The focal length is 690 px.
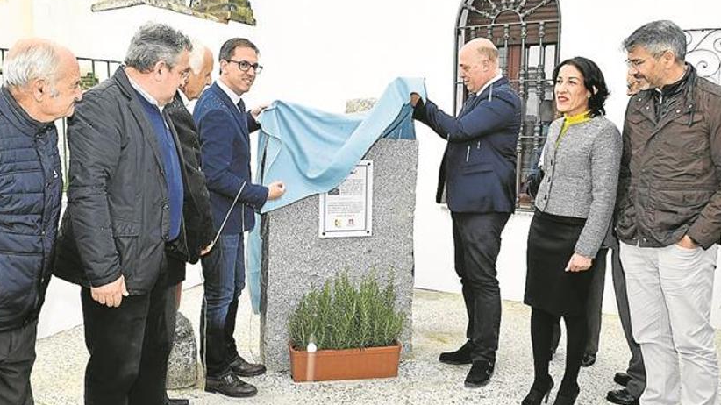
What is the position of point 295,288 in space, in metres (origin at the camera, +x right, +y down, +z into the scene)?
(-0.35, 0.47, 3.77)

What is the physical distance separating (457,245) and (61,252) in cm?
222

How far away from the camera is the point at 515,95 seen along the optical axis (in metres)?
3.59

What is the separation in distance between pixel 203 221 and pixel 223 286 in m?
0.77

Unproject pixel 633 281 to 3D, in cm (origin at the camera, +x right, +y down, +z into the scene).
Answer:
(116, 34, 294)

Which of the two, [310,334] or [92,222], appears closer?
[92,222]

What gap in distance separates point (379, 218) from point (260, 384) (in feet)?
3.61

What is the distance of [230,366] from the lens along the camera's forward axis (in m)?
3.58

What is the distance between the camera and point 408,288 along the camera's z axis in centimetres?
400

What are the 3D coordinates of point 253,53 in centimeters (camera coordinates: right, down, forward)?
(-53, -74, 345)

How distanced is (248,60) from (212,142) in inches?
18.3

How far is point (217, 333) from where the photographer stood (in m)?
3.43

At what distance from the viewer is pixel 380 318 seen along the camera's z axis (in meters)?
3.65

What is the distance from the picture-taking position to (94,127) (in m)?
2.22

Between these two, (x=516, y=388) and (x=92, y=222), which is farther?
(x=516, y=388)

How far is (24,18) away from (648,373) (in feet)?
17.4

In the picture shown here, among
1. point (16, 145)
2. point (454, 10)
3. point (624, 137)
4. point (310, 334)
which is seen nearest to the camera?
point (16, 145)

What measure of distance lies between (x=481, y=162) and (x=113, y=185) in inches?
77.5

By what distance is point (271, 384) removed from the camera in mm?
3618

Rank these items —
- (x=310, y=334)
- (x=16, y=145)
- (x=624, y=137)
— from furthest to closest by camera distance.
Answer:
(x=310, y=334)
(x=624, y=137)
(x=16, y=145)

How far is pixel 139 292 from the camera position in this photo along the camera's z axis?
2.34 metres

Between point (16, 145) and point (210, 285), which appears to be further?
point (210, 285)

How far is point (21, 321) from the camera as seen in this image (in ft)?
7.03
